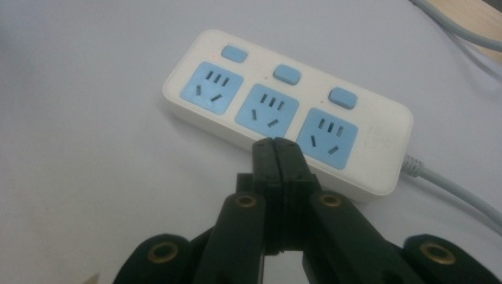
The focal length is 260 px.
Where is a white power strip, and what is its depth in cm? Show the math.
Pixel: (240, 91)
Opposite edges: (177, 66), (401, 162)
Size in the image = sqrt((401 - 177)**2 + (162 - 66)**2) = 244 px
Real size ~ 16.6 cm
Depth = focal length * real size / size in the image = 260 * 16.6 / 244 = 17.7 cm
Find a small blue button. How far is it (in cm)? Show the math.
Pixel: (287, 73)
Opposite edges: (276, 70), (299, 79)
Size in the image = sqrt((299 - 276)**2 + (79 - 70)**2) = 25 px
Real size ~ 1.8 cm
Depth = focal length * real size / size in the image = 260 * 1.8 / 25 = 18.7 cm
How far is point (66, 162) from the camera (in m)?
0.19
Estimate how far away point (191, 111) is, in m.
0.17
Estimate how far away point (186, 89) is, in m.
0.18
